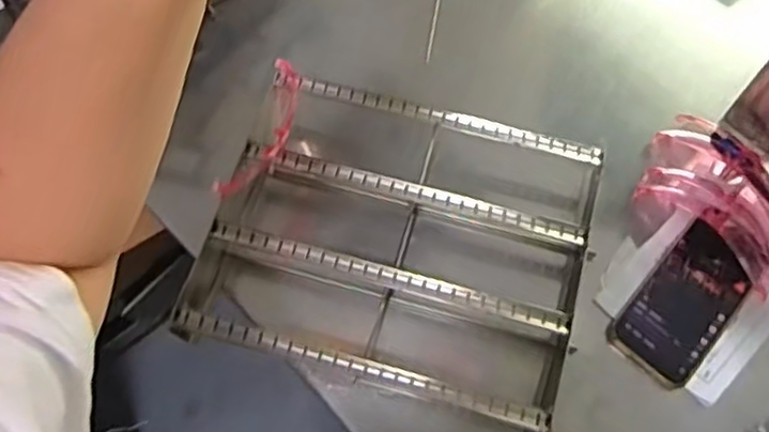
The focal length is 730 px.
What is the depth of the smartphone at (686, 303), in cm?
63.5
